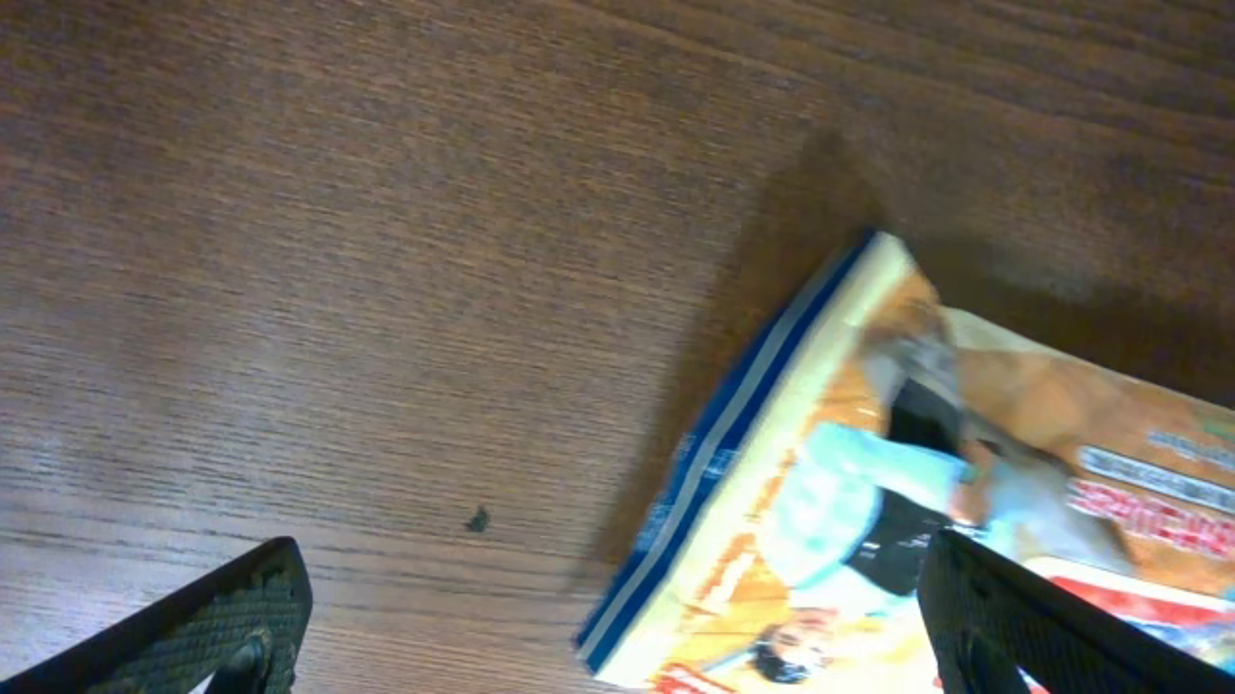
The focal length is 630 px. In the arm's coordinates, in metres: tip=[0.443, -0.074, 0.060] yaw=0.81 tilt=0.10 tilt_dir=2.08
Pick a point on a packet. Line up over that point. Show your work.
Packet: at (898, 425)
Where the gripper would land: (607, 387)
Gap right in the image ≈ 0.061 m
Gap up in the image ≈ 0.004 m
Image right, in the arm's axes = (cos(yaw), sin(yaw)) = (cos(0.81), sin(0.81)) = (0.689, 0.724)
Image up, in the arm's axes = (-sin(yaw), cos(yaw)) = (-0.724, 0.689)
Move = gap right × image right + gap up × image up = 0.061 × (0.689, 0.724) + 0.004 × (-0.724, 0.689) = (0.039, 0.047) m
Goal = tip + move = (0.443, -0.074) + (0.039, 0.047) = (0.482, -0.027) m
Length of the move = √(0.039² + 0.047²) = 0.061 m
Lined up to begin with (within 0.02 m)? 0.061 ≥ 0.02, so no
